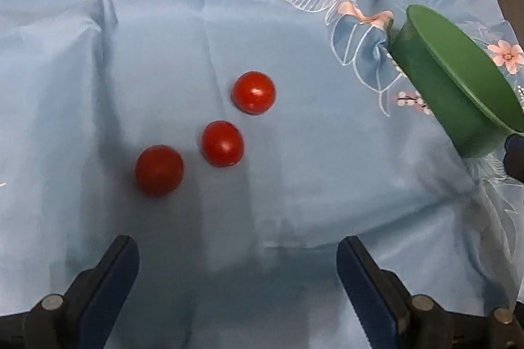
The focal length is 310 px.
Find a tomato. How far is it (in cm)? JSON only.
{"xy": [161, 166], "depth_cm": 16.1}
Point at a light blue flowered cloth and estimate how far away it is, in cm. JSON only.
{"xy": [100, 24], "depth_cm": 20.6}
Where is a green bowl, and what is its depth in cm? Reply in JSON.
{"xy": [463, 87], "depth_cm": 21.6}
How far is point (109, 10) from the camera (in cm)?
22.9
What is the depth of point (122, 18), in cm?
24.3
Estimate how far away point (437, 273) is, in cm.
18.6
